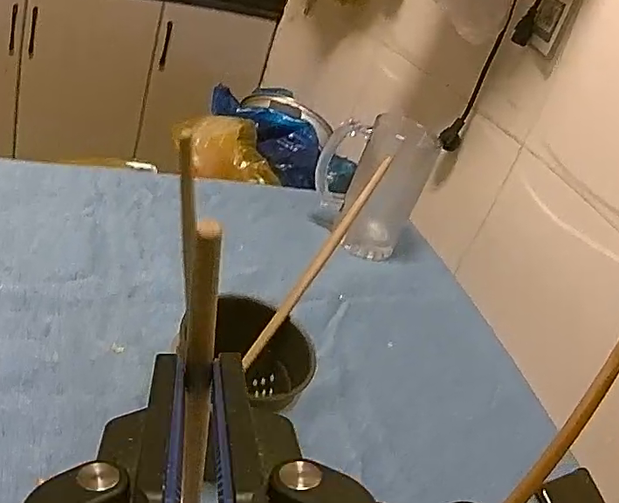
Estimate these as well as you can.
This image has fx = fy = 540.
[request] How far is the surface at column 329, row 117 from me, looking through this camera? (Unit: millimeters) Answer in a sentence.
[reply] The estimated depth of the surface at column 329, row 117 from the camera is 1209 mm.
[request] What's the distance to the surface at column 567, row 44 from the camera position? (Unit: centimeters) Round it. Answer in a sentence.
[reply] Relative to the camera, the surface at column 567, row 44 sits at a depth of 63 cm.
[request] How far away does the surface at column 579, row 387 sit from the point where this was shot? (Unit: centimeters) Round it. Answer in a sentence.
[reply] The estimated depth of the surface at column 579, row 387 from the camera is 61 cm.
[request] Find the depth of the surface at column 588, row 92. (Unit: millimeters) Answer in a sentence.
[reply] The distance between the lens and the surface at column 588, row 92 is 613 mm.
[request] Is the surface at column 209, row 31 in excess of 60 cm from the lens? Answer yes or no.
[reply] Yes
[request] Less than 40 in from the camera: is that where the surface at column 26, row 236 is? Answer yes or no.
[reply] Yes
